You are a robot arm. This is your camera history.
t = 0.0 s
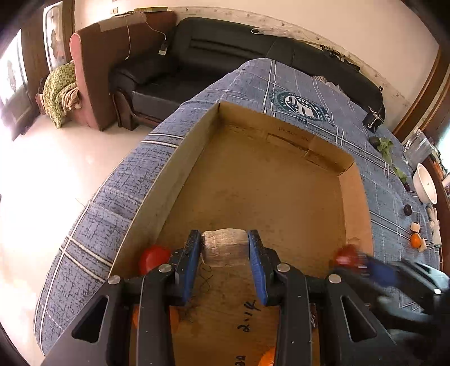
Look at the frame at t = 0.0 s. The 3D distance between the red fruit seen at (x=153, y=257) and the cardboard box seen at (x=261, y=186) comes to 12.4 cm.
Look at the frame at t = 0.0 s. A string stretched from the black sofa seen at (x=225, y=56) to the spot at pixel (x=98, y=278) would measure 139.6 cm.
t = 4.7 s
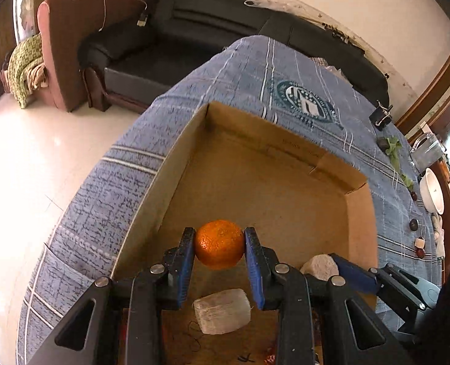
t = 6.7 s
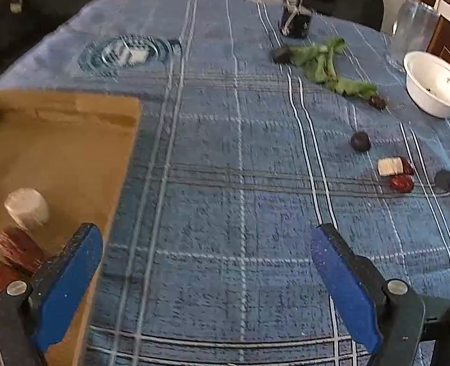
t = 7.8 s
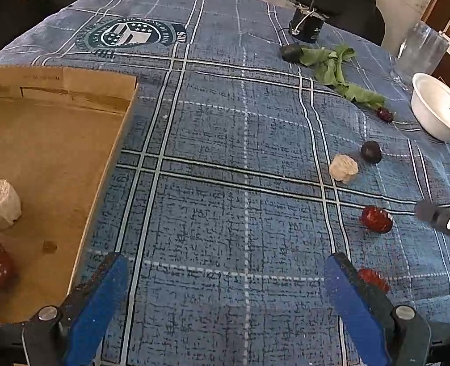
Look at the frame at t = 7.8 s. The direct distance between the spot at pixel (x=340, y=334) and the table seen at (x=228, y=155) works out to 16.9 cm.
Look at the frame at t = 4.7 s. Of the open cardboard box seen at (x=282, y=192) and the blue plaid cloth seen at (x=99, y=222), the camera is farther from the open cardboard box.
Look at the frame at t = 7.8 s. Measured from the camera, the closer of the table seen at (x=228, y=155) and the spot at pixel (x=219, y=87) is the table seen at (x=228, y=155).
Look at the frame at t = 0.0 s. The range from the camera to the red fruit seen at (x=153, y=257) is 10.0 cm.
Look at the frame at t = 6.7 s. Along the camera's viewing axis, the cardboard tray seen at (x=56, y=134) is 26.7 cm out.
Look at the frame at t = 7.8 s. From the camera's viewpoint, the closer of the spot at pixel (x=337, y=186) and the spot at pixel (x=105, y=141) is the spot at pixel (x=105, y=141).
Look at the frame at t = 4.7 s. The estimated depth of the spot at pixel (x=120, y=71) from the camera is 75.9 cm.
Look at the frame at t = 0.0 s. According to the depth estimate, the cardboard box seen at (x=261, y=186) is 17.6 cm from the camera.
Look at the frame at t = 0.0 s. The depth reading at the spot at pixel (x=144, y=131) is 121.6 cm.
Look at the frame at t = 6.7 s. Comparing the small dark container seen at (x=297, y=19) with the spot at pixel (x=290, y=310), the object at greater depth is the small dark container seen at (x=297, y=19).
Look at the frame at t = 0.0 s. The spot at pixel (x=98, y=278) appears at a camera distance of 9.6 cm.
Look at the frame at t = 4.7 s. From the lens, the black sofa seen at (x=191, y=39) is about 96.8 cm away.
